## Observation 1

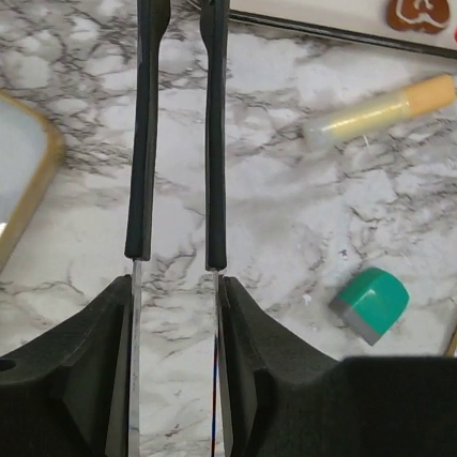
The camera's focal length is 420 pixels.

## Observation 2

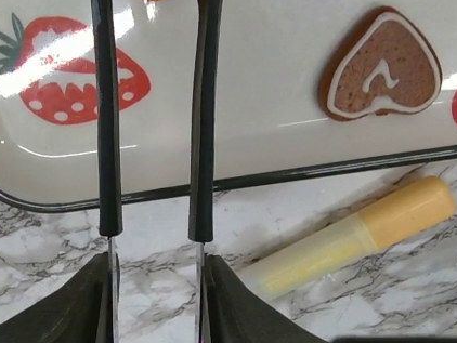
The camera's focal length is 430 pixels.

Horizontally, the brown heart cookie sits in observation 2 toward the right.
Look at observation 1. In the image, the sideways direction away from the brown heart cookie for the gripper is left.
